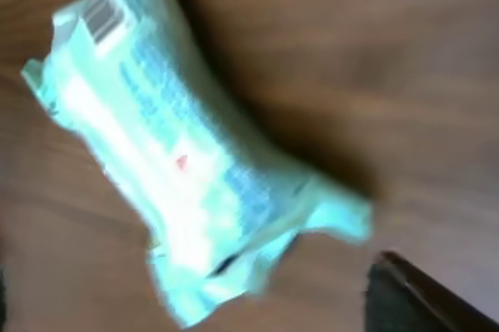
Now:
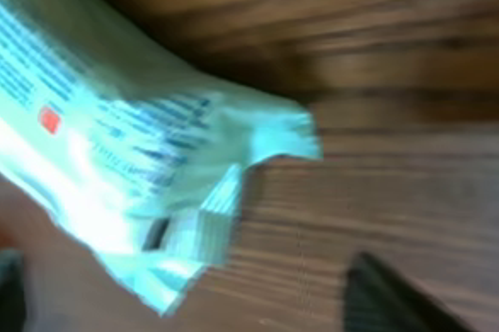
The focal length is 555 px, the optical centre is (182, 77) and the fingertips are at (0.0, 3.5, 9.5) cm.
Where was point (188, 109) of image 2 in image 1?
[293, 184]
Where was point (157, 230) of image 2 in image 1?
[224, 261]
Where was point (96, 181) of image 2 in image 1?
[204, 216]
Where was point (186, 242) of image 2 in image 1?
[240, 274]
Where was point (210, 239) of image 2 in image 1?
[256, 275]
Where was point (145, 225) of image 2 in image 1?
[223, 256]
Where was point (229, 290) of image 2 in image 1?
[229, 319]
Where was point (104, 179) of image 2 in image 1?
[213, 217]
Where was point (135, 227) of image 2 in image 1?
[216, 256]
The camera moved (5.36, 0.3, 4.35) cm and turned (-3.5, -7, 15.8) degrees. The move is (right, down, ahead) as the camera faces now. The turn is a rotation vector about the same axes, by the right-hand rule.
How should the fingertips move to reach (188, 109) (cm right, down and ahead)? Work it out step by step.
In image 1: (293, 184)
Lens distortion: small
With the camera's turn undone = (293, 184) rotated by (3.5, 7, -15.8) degrees = (385, 108)
Disparity in x = 385 - 188 = 197 px
Pixels from centre = 385 - 182 = 203 px
Depth = (focal length · move right - pixels from centre · move ahead) / disparity = (555 · 5.36 - 203 · 4.35) / 197 = (2974.8 - 883.05) / 197 = 2091.75 / 197 = 10.6 cm
Right of the camera = (x - centre x) · depth / focal length = (188 - 182) · 10.6 / 555 = 0.1 cm
Down from the camera = (y - centre y) · depth / focal length = (109 - 77) · 10.6 / 555 = 0.6 cm
From the fingertips = (right, down, depth) - fingertips = (0.1, 0.6, 10.6) - (0.0, 3.5, 9.5) = (0.1, -2.9, 1.1) cm
Between the fingers? no
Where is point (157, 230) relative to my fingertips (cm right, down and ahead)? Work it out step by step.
In image 1: (224, 261)
Lens distortion: small
With the camera's turn undone = (224, 261) rotated by (3.5, 7, -15.8) degrees = (336, 200)
Disparity in x = 336 - 157 = 179 px
Pixels from centre = 336 - 182 = 154 px
Depth = (focal length · move right - pixels from centre · move ahead) / disparity = (555 · 5.36 - 154 · 4.35) / 179 = (2974.8 - 669.9) / 179 = 2304.9 / 179 = 12.9 cm
Right of the camera = (x - centre x) · depth / focal length = (157 - 182) · 12.9 / 555 = -0.6 cm
Down from the camera = (y - centre y) · depth / focal length = (230 - 77) · 12.9 / 555 = 3.6 cm
From the fingertips = (right, down, depth) - fingertips = (-0.6, 3.6, 12.9) - (0.0, 3.5, 9.5) = (-0.6, 0.1, 3.4) cm
Between the fingers? no
